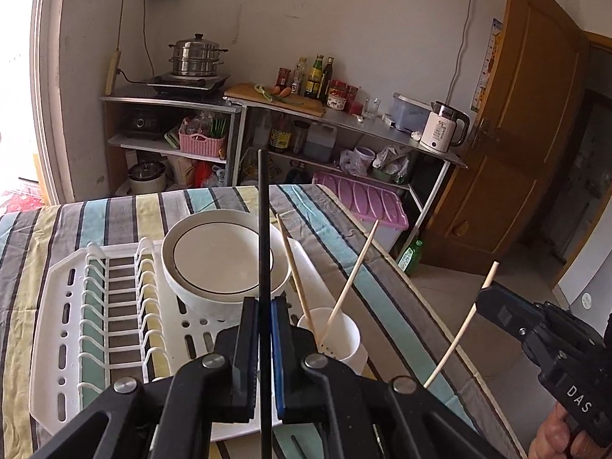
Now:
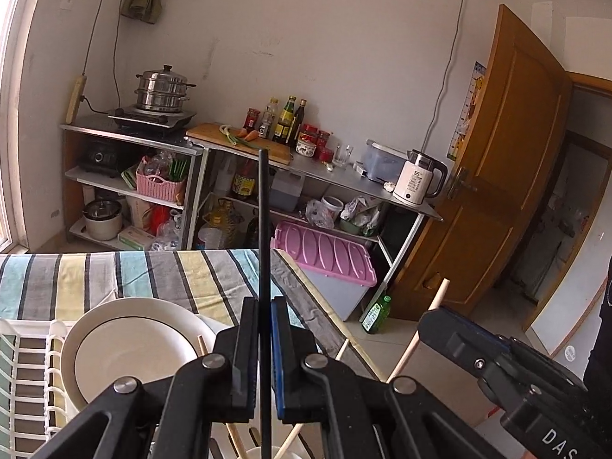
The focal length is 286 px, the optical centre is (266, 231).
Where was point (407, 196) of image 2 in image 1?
[433, 144]
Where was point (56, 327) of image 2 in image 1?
[145, 244]
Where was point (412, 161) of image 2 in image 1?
[436, 112]
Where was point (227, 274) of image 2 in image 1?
[279, 202]
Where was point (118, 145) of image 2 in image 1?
[158, 110]
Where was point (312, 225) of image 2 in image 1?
[346, 174]
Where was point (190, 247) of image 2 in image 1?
hidden
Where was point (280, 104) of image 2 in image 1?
[309, 63]
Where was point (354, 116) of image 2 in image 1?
[380, 71]
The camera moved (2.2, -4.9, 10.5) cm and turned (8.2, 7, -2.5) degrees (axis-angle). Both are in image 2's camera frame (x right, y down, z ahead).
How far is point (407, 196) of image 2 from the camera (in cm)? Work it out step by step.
In image 1: (433, 144)
Lens distortion: too large to triangulate
Estimated depth ≈ 115.2 cm
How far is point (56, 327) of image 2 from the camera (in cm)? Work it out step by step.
In image 1: (145, 244)
Lens distortion: too large to triangulate
Estimated depth ≈ 25.8 cm
